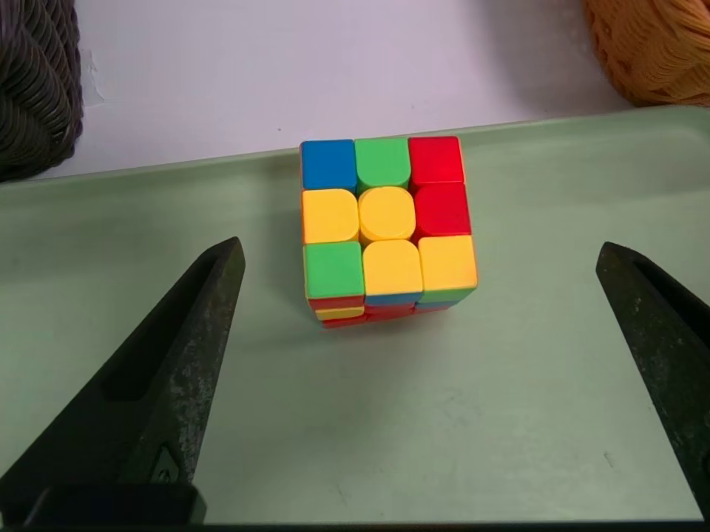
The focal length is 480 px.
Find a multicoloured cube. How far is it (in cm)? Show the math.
Pixel: (385, 222)
Edge pixels: (303, 235), (470, 226)
Apparent size = √((470 - 303)² + (235 - 226)²) = 167 px
True size ≈ 5.5 cm
Depth = focal length · true size / apparent size = 480 · 5.5 / 167 = 15.8 cm
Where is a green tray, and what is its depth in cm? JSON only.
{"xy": [577, 414], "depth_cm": 19.9}
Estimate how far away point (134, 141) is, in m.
0.22
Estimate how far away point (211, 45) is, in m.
0.24
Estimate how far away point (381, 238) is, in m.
0.15
